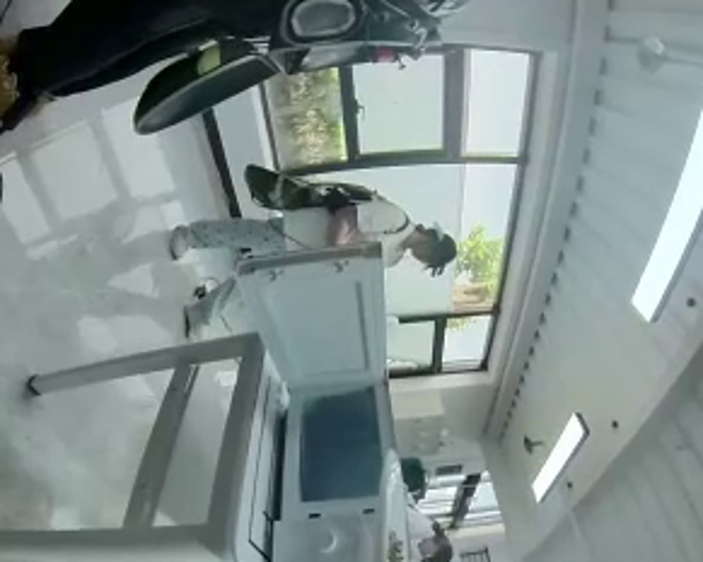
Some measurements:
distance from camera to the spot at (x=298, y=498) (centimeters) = 50.6
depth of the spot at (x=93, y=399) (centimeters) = 95.8
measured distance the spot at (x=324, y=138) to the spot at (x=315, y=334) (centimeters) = 232.2
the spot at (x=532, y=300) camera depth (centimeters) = 290.4
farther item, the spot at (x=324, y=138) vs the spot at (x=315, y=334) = spot at (x=324, y=138)
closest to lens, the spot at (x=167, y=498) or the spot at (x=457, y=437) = spot at (x=167, y=498)
